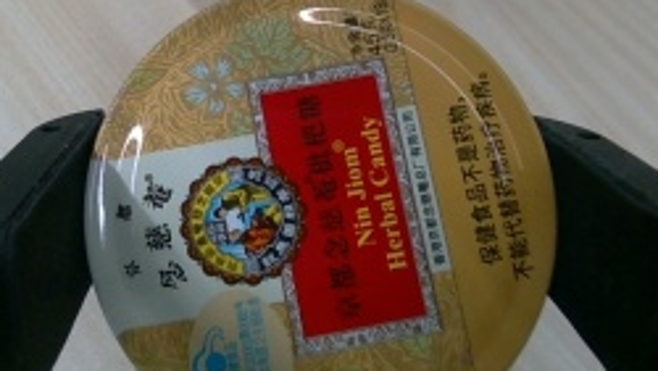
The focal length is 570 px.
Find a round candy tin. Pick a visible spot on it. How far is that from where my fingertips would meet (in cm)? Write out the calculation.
Where the fingertips would meet: pixel (296, 146), depth ~ 11.2 cm
Round candy tin: pixel (319, 214), depth ~ 7.8 cm
Forward = object depth - fingertip depth = 7.8 - 11.2 = -3.4 cm
Right of the fingertips ~ 0.0 cm
Down from the fingertips ~ 0.7 cm
Total distance = sqrt(forward**2 + right**2 + down**2) = sqrt((-3.4)**2 + 0.0**2 + 0.7**2) = 3.5 cm
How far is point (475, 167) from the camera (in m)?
0.08
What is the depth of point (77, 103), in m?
0.19
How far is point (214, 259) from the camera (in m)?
0.08
